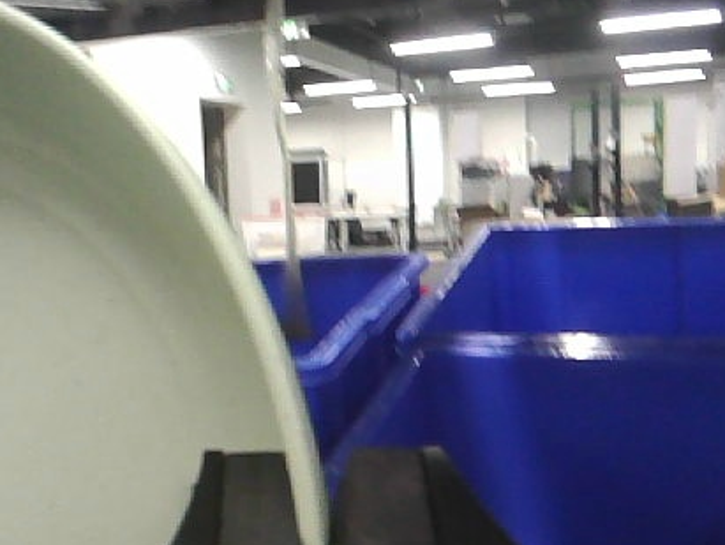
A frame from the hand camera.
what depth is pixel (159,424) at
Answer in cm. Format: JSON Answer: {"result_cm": 14.3}
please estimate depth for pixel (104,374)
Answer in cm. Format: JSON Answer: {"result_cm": 14.6}
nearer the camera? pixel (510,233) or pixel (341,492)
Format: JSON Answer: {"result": "pixel (341,492)"}
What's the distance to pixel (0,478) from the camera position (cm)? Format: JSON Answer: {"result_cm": 15.4}
